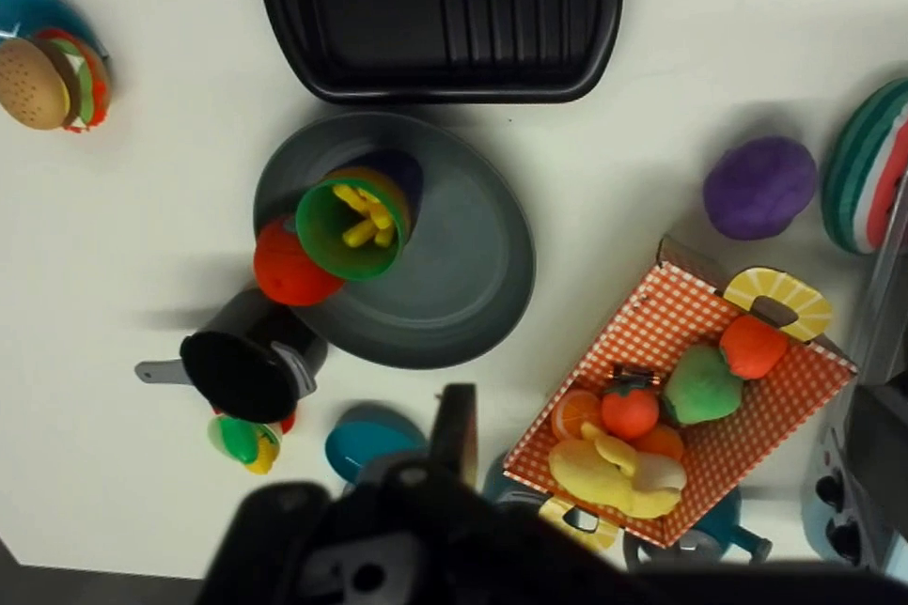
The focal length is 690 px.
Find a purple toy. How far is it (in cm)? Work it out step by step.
Pixel: (759, 184)
Edge pixels: (719, 230), (799, 143)
Size in the image = √((799 - 719)² + (230 - 143)²) = 118 px
Real size ≈ 8.1 cm
Depth = focal length · real size / size in the image = 690 · 8.1 / 118 = 47.4 cm
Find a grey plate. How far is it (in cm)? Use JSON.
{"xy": [421, 318], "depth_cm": 65.9}
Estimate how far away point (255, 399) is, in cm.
65.1
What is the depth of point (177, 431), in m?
0.834
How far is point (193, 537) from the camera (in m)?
0.959
